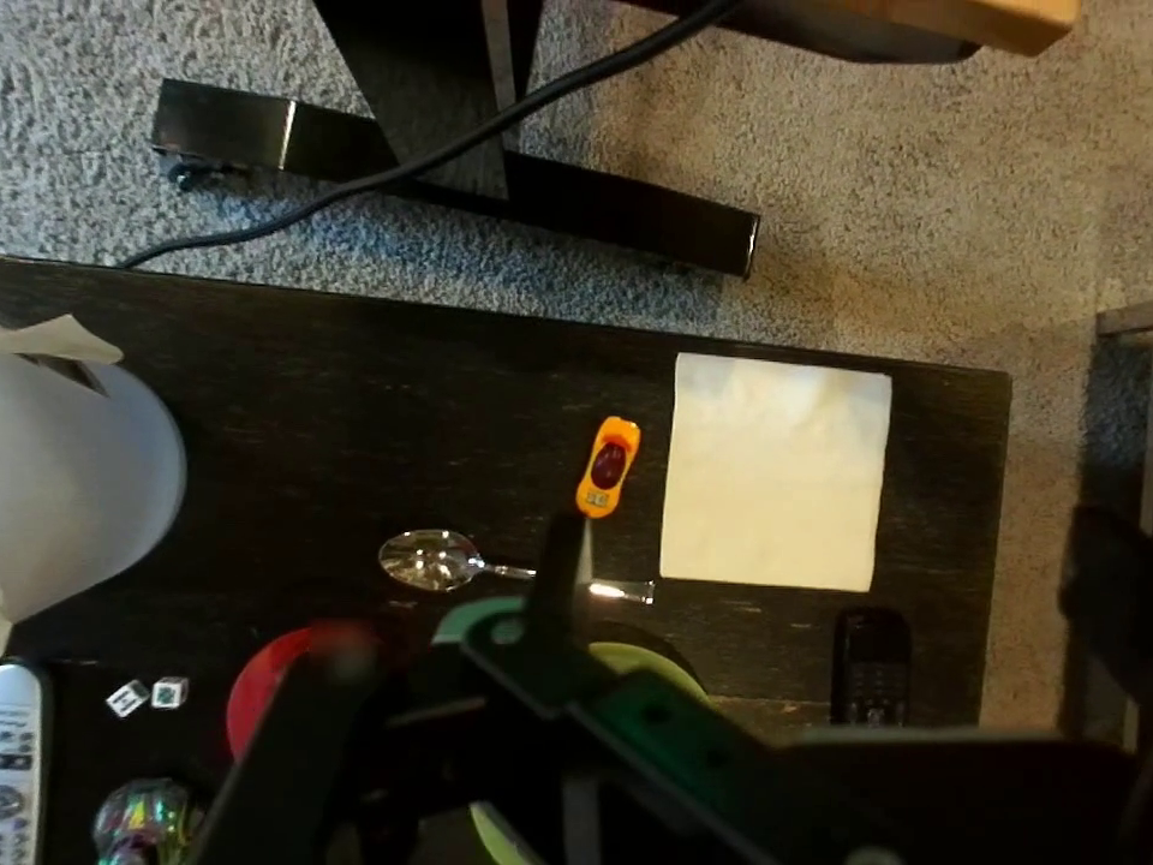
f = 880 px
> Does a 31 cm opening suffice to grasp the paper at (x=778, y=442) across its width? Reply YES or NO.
YES
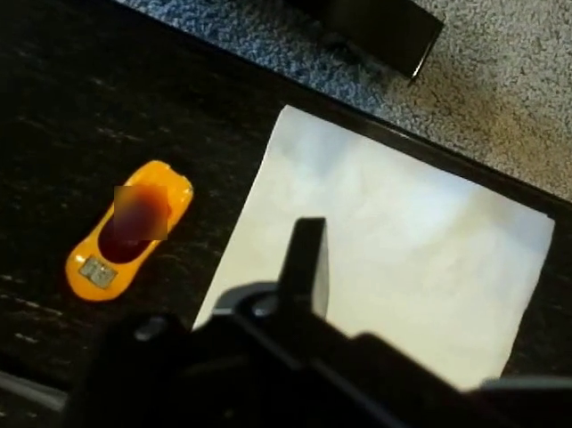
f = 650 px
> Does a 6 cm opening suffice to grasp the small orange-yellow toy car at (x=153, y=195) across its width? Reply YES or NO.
YES
